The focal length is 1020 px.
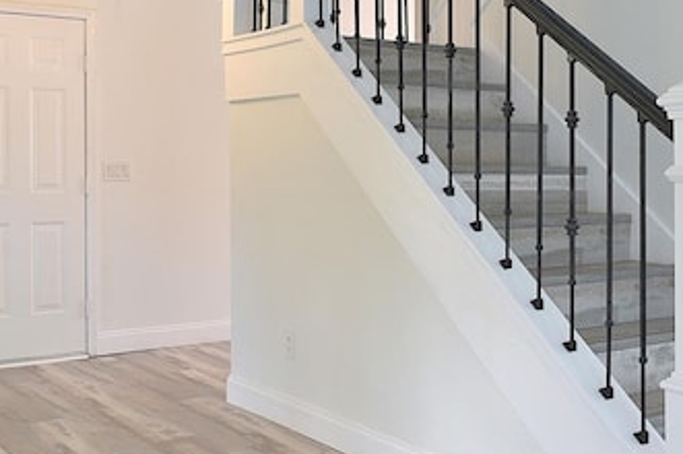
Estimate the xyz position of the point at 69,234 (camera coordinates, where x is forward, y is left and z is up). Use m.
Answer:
(6.38, 1.62, -0.04)

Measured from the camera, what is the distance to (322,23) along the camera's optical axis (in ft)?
14.4

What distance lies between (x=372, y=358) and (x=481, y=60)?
5.43 ft

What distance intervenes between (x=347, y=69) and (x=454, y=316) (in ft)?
3.93

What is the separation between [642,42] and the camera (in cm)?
402

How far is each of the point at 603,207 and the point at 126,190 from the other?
331 centimetres

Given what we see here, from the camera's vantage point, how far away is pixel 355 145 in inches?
160

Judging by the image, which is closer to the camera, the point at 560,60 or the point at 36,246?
the point at 560,60

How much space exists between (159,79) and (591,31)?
127 inches

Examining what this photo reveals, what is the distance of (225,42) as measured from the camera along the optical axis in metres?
5.05

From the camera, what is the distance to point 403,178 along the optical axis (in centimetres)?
376

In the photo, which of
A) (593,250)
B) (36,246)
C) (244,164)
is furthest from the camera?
(36,246)

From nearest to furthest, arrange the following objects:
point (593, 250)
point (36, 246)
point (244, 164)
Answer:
point (593, 250)
point (244, 164)
point (36, 246)

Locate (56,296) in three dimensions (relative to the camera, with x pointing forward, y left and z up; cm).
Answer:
(636, 168, -40)

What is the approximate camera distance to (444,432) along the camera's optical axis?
365cm

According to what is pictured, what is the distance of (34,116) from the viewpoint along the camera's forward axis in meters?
6.24

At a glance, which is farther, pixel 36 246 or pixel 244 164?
pixel 36 246

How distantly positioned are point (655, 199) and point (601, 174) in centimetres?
32

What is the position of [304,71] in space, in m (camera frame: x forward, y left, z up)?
(4.41, 0.16, 0.67)

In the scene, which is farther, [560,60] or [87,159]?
[87,159]

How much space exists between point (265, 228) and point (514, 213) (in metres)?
1.35

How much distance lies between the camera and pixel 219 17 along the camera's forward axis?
686 cm

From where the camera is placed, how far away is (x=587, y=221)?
404cm
